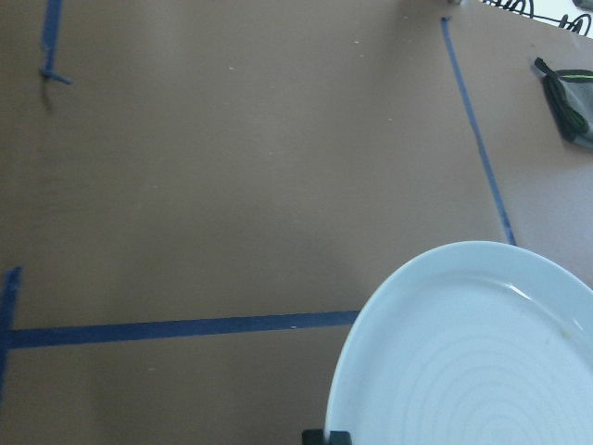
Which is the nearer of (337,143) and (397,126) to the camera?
(337,143)

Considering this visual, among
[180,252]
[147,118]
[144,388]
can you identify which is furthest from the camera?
[147,118]

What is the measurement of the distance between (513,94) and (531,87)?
0.040m

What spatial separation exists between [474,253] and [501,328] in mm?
42

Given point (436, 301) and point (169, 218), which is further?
point (169, 218)

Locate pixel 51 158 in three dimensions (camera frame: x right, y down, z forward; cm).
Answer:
(-15.6, -4.3, 27.4)

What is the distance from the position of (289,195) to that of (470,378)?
182 millimetres

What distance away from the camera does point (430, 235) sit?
0.369 m

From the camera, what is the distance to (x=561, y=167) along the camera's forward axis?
0.481 metres

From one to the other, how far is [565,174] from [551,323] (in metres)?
0.322

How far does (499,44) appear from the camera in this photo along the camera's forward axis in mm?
534

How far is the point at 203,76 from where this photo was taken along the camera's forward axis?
343mm

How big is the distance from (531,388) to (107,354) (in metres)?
0.224

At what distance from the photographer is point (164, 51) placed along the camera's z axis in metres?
0.338

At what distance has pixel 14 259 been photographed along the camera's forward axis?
0.244m

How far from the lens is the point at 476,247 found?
0.686 feet

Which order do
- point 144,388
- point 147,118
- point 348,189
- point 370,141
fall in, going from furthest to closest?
point 370,141, point 348,189, point 147,118, point 144,388

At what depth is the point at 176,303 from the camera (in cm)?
26.8

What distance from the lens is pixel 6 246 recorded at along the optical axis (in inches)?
9.66

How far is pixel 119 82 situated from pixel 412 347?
0.268 metres

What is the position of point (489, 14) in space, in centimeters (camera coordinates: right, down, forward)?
(24.8, -27.1, 55.3)

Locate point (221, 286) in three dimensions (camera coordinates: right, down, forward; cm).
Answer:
(-4.9, 4.1, 28.3)

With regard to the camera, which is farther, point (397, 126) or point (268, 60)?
point (397, 126)
